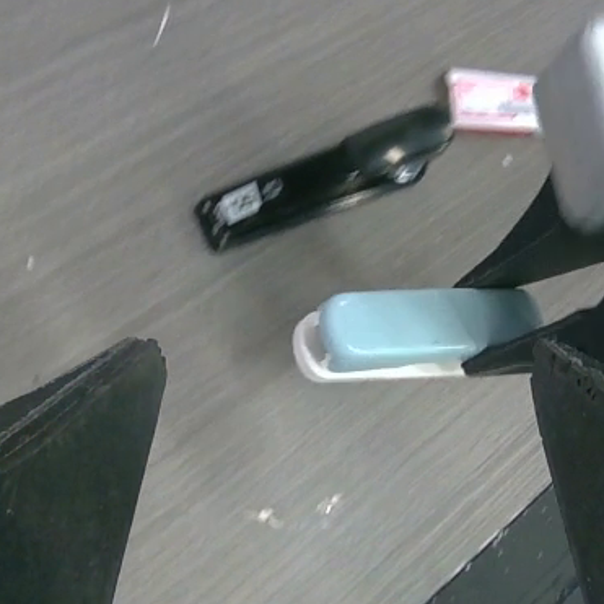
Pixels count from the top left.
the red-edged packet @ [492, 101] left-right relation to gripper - Right.
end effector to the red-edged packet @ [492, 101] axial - 28.4 centimetres.
